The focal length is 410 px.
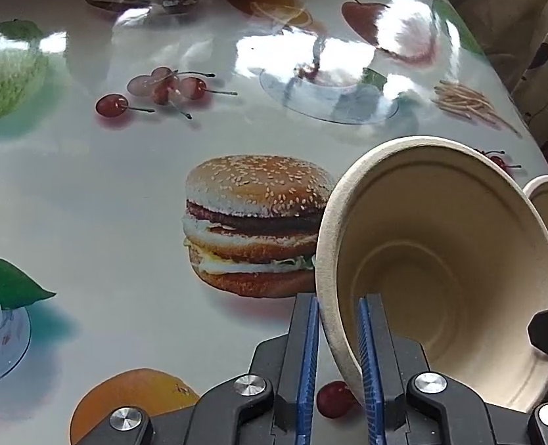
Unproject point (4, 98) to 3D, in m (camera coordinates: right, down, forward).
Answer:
(-0.162, -0.069, 0.193)

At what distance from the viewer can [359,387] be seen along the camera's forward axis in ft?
0.380

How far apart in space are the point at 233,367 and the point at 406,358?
105 millimetres

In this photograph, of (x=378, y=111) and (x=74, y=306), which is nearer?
(x=74, y=306)

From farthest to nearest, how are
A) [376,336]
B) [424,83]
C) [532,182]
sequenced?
1. [424,83]
2. [532,182]
3. [376,336]

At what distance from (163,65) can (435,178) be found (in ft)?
0.587

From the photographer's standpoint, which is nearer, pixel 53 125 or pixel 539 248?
pixel 539 248

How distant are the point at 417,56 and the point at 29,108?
31.9cm

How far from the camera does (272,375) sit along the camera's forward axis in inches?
3.43

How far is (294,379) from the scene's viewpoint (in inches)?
3.31

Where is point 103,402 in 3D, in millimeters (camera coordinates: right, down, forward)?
(-75, 76, 150)

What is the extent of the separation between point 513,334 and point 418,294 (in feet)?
0.172

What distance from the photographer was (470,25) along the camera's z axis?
599 mm

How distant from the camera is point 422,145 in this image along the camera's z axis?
0.158 meters

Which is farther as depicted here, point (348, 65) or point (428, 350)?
point (348, 65)

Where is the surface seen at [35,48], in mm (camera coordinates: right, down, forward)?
(-160, -108, 213)

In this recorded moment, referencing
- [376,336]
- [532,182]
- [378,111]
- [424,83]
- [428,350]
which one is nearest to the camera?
[376,336]

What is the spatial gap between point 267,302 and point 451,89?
26.0 centimetres

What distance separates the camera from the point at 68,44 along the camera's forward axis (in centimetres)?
22.3

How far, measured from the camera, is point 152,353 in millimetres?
167

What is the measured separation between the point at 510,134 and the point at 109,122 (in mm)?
328

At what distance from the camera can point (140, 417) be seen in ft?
0.242

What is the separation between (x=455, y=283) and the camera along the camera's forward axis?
0.625ft
